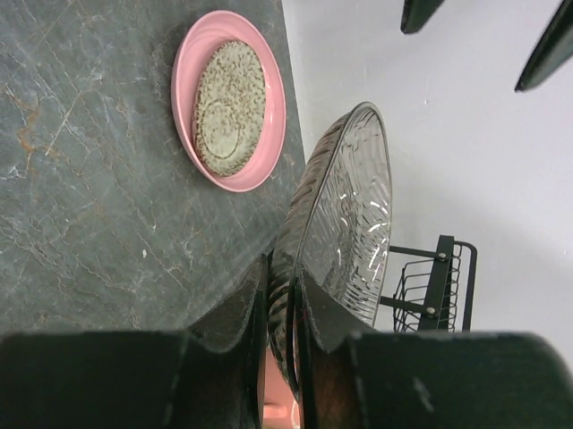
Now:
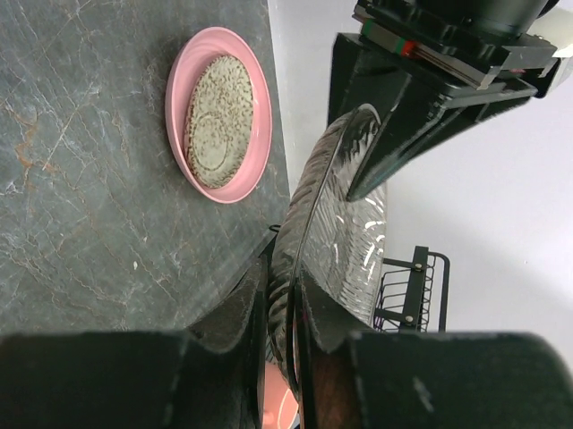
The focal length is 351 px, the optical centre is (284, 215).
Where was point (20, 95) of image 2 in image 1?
[20, 80]
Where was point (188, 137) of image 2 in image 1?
[195, 123]
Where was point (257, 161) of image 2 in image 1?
[271, 149]
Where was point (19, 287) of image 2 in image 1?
[24, 271]
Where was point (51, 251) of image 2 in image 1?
[56, 237]
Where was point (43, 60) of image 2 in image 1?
[43, 45]
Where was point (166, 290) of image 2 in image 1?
[177, 280]
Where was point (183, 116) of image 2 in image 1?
[191, 103]
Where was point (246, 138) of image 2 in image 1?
[259, 126]
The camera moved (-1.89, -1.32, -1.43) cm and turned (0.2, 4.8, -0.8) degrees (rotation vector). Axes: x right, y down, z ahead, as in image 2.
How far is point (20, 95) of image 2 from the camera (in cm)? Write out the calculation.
In image 1: (20, 80)
Lens distortion: small
Without the rotation = (20, 80) rotated by (-0.2, -4.8, 0.8) degrees = (-27, 68)
Parallax in x = -27 - 20 = -47 px
Pixels from centre = -27 - 284 = -311 px
Depth = (focal length * move right - pixels from centre * move ahead) / parallax = (351 * (-1.89) - (-311) * (-1.43)) / (-47) = (-663.39 - 444.73) / (-47) = -1108.12 / (-47) = 23.6 cm
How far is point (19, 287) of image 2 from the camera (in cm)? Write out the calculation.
In image 1: (24, 271)
Lens distortion: small
Without the rotation = (24, 271) rotated by (-0.2, -4.8, 0.8) degrees = (-26, 272)
Parallax in x = -26 - 19 = -45 px
Pixels from centre = -26 - 284 = -310 px
Depth = (focal length * move right - pixels from centre * move ahead) / parallax = (351 * (-1.89) - (-310) * (-1.43)) / (-45) = (-663.39 - 443.3) / (-45) = -1106.69 / (-45) = 24.6 cm
